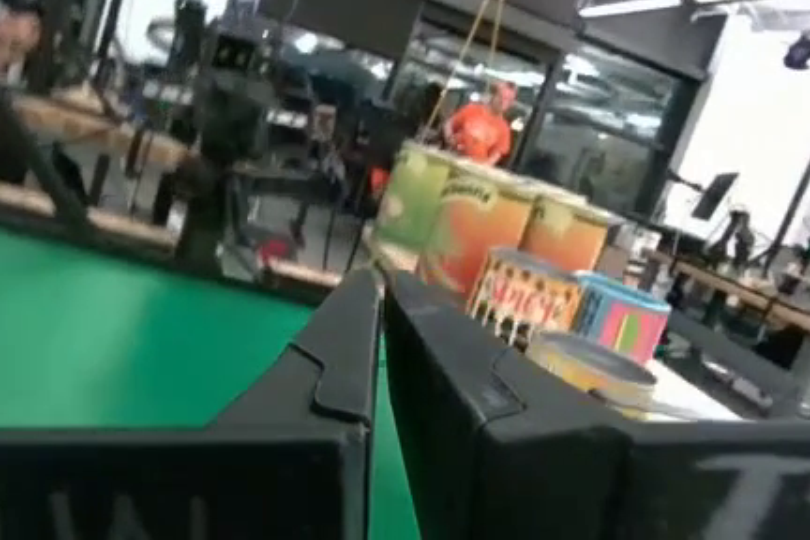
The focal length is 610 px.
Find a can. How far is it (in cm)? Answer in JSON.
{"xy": [527, 293], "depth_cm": 35.1}
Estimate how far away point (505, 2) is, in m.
4.816
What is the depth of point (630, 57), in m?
5.172
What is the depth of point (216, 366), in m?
0.559
